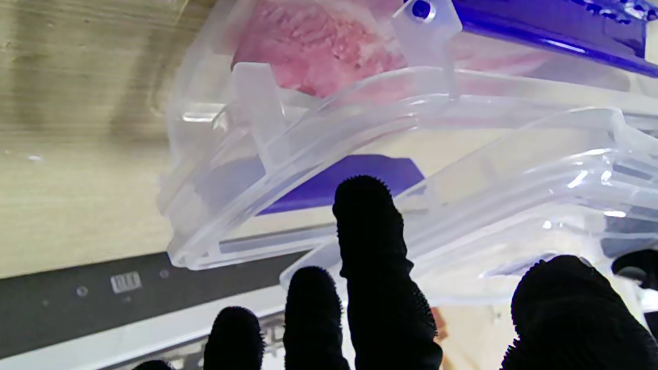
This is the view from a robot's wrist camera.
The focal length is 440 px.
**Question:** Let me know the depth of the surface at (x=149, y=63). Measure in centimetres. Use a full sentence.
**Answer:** The camera is separated from the surface at (x=149, y=63) by 16.0 cm.

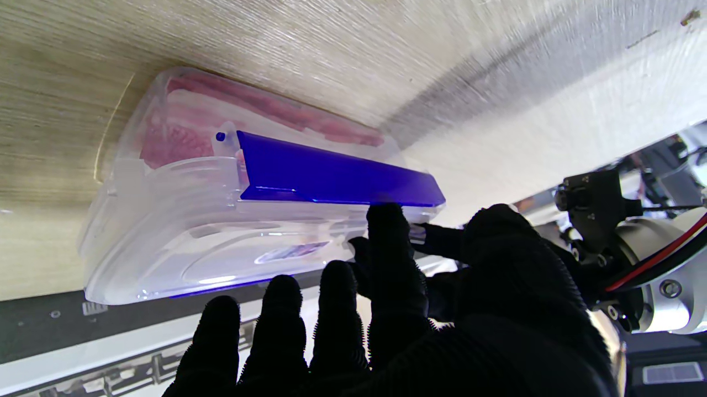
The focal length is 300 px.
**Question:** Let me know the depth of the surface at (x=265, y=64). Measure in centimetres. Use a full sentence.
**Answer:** The camera is separated from the surface at (x=265, y=64) by 14.2 cm.

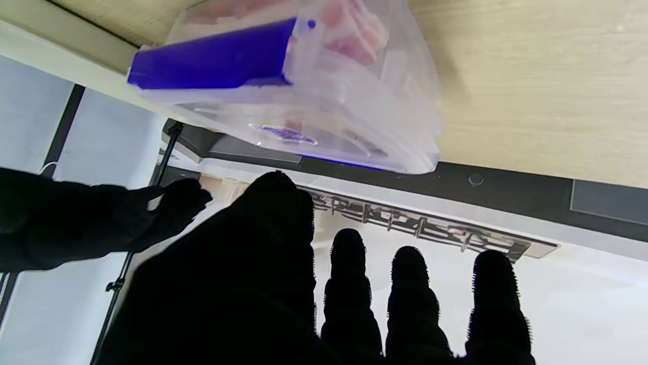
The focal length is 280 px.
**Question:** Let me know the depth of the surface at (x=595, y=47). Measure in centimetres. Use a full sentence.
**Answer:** The camera is separated from the surface at (x=595, y=47) by 12.9 cm.

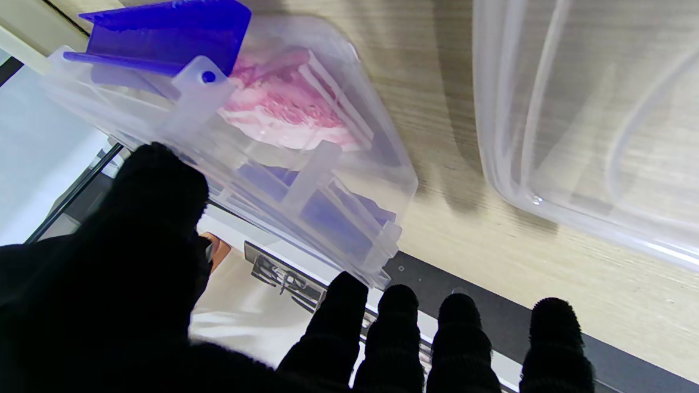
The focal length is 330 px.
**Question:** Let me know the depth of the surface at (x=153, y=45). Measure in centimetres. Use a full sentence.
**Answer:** The camera is separated from the surface at (x=153, y=45) by 11.3 cm.

